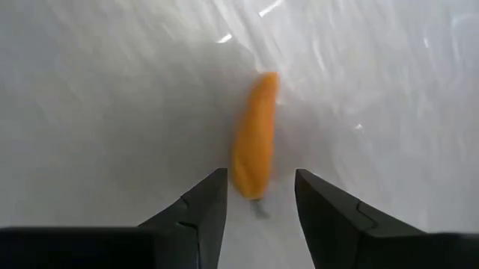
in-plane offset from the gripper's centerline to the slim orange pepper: left by 0.2 in, then up by 0.6 in
